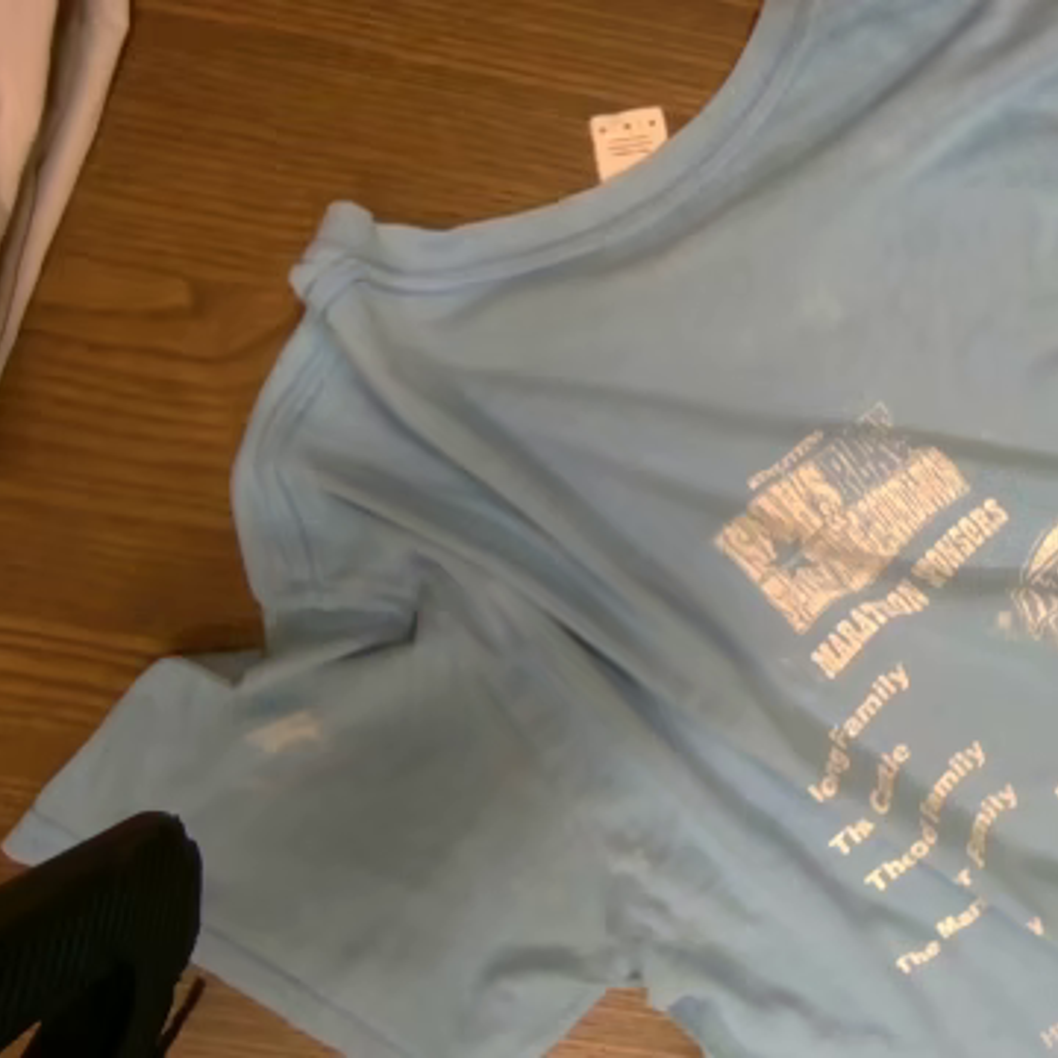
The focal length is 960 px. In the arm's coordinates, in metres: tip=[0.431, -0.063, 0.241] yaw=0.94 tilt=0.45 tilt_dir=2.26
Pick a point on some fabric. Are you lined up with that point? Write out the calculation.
Fabric: at (22, 57)
Where the gripper would land: (571, 612)
Offset right in the image ≈ -0.164 m
Offset up in the image ≈ 0.169 m
Image right, in the arm's axes = (cos(yaw), sin(yaw)) = (cos(0.94), sin(0.94)) = (0.590, 0.808)
Image up, in the arm's axes = (-sin(yaw), cos(yaw)) = (-0.808, 0.590)
Move = offset right × image right + offset up × image up = -0.164 × (0.590, 0.808) + 0.169 × (-0.808, 0.590) = (-0.233, -0.033) m
New position = tip + move = (0.431, -0.063) + (-0.233, -0.033) = (0.198, -0.096) m
Length of the move = √((-0.233)² + (-0.033)²) = 0.235 m
Lined up (within 0.02 m)? 0.235 ≥ 0.02, so no
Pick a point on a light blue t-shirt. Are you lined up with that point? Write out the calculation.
Light blue t-shirt: at (806, 471)
Where the gripper would land: (571, 612)
Offset right in the image ≈ 0.084 m
Offset up in the image ≈ 0.051 m
Image right, in the arm's axes = (cos(yaw), sin(yaw)) = (cos(0.94), sin(0.94)) = (0.590, 0.808)
Image up, in the arm's axes = (-sin(yaw), cos(yaw)) = (-0.808, 0.590)
Move = offset right × image right + offset up × image up = 0.084 × (0.590, 0.808) + 0.051 × (-0.808, 0.590) = (0.008, 0.098) m
New position = tip + move = (0.431, -0.063) + (0.008, 0.098) = (0.439, 0.035) m
Length of the move = √(0.008² + 0.098²) = 0.098 m
Lined up (within 0.02 m)? 0.098 ≥ 0.02, so no
